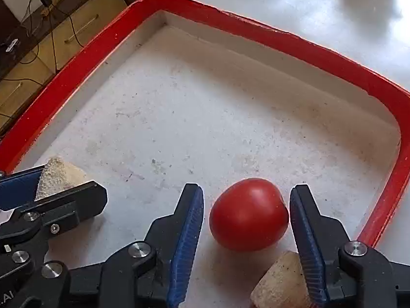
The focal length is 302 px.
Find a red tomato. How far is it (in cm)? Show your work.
Pixel: (247, 213)
Edge pixels: (211, 232), (284, 201)
Apparent span = √((284 - 211)² + (232 - 201)²) = 79 px
Real span ≈ 3.3 cm
Depth = focal length × real span / apparent span = 302 × 3.3 / 79 = 12.6 cm
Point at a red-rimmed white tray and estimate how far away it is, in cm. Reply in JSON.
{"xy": [285, 45], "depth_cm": 16.7}
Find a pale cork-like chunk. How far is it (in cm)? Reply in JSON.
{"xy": [279, 287], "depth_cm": 10.3}
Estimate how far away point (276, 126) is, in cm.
16.4
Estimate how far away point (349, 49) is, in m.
0.193
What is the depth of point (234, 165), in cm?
15.6
